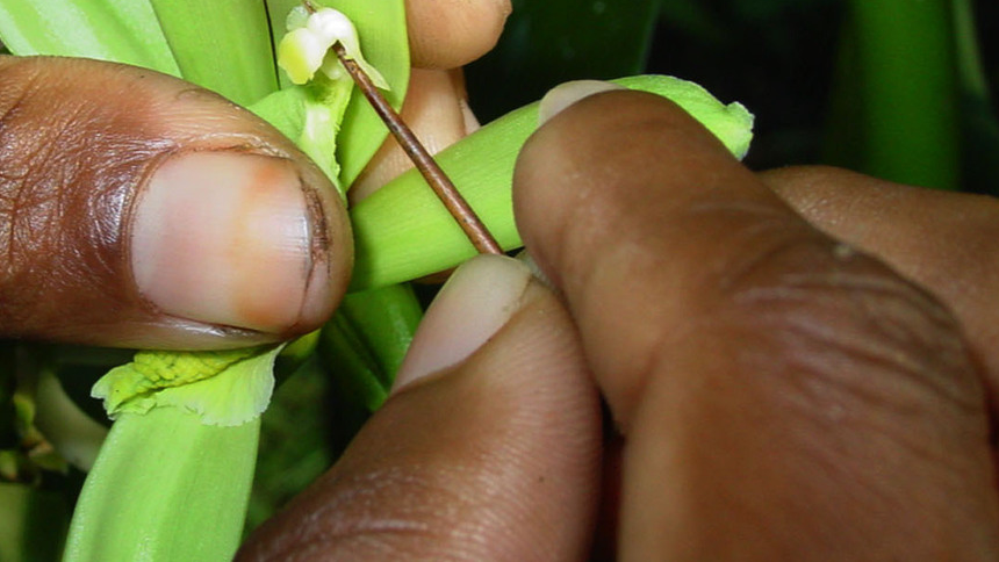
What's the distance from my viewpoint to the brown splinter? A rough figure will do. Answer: 0.17 metres
